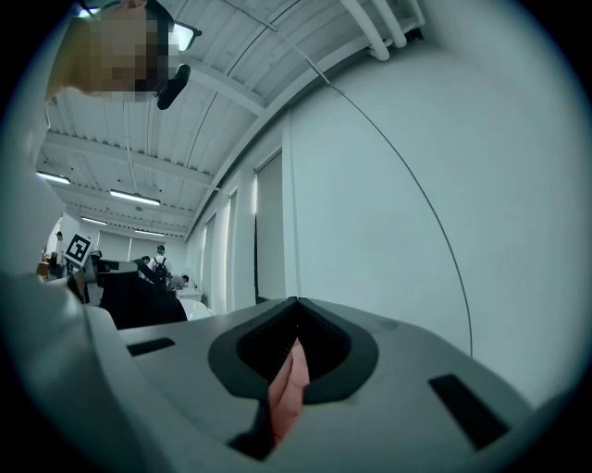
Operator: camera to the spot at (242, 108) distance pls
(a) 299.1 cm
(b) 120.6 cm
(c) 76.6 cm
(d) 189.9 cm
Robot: b
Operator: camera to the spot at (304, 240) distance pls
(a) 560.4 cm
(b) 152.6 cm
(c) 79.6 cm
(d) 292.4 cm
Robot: c
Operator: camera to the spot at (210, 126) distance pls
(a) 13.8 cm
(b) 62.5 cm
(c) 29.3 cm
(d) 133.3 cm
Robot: d
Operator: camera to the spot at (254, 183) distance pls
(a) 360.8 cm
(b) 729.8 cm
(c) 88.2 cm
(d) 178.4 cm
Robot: d
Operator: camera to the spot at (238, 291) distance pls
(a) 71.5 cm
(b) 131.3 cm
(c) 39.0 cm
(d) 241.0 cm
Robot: b
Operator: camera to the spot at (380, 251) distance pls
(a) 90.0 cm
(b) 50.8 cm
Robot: b
